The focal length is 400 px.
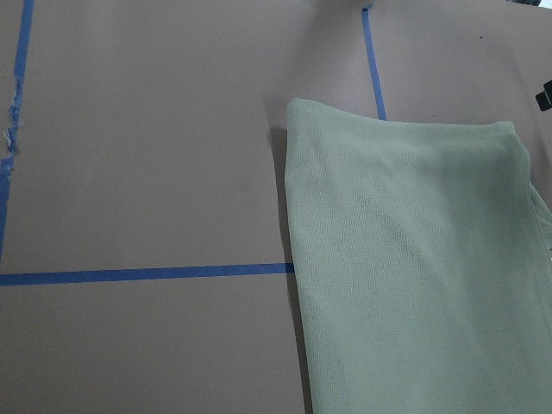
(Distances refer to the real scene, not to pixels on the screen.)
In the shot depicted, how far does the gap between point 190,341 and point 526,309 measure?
36.9 cm

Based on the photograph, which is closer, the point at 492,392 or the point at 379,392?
the point at 379,392

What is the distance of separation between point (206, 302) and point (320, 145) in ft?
0.684

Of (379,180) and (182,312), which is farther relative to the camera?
(379,180)

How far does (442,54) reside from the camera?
549 mm

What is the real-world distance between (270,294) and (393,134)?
0.797 feet

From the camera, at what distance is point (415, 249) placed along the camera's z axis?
43.9 cm

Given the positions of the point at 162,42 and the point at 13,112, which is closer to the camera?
the point at 13,112

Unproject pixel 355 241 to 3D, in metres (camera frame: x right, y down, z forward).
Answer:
(0.084, 0.033, 0.423)

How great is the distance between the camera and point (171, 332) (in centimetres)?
35.5

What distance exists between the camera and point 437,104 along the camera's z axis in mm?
518

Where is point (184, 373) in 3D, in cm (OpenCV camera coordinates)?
(-8.0, 14.2, 34.8)

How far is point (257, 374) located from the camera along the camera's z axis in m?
0.362

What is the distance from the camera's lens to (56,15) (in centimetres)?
42.5

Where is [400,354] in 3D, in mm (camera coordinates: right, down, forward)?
(123, 144, 396)

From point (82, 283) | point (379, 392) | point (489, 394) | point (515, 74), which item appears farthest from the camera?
point (515, 74)

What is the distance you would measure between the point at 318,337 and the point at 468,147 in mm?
307

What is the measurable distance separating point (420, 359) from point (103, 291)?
1.016 ft

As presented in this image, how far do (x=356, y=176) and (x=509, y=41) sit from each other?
363 millimetres

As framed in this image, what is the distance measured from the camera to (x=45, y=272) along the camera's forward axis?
346 mm

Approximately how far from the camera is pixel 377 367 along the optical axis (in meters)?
0.385

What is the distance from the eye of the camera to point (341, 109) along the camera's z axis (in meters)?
0.478

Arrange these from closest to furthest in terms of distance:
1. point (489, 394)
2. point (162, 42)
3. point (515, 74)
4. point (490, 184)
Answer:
1. point (489, 394)
2. point (162, 42)
3. point (490, 184)
4. point (515, 74)
